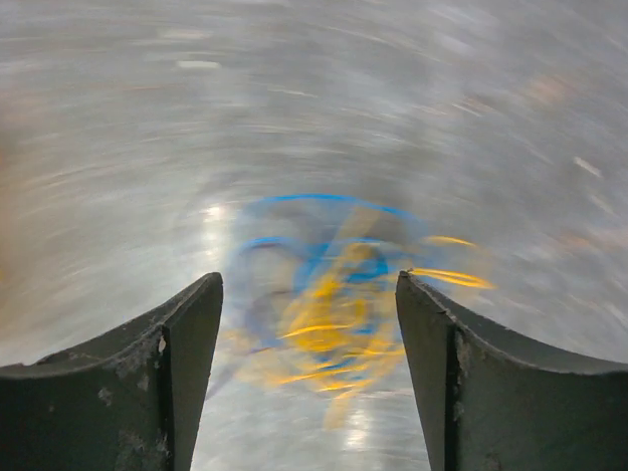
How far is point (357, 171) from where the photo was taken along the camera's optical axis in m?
0.262

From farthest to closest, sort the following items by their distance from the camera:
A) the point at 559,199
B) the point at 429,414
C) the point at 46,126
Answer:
the point at 46,126
the point at 559,199
the point at 429,414

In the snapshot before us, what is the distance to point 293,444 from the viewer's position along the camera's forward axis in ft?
0.904

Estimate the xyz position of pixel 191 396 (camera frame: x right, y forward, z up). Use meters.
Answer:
(-0.035, 0.113, -0.046)

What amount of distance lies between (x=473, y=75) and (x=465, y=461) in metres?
0.235

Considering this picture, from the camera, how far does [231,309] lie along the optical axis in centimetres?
27.5

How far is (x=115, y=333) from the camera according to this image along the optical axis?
91mm

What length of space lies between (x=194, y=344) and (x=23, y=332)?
0.256 metres

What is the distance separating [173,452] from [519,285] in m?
0.233

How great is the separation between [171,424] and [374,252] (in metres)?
0.187

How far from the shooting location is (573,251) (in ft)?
0.826

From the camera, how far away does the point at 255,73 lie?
0.265 metres

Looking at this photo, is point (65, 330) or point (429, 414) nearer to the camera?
point (429, 414)

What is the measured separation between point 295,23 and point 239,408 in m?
0.268

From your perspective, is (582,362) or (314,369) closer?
(582,362)

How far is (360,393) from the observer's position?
269 mm

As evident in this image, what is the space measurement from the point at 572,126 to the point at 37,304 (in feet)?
1.285

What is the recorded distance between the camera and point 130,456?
76 millimetres

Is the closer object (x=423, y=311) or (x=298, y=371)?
(x=423, y=311)

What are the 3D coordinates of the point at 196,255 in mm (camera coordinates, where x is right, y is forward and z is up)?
(-82, 275, -14)

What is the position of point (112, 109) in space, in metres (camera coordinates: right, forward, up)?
(-0.143, 0.275, 0.089)

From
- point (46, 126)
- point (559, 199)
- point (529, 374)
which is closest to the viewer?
point (529, 374)

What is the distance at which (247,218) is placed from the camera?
27.0 cm
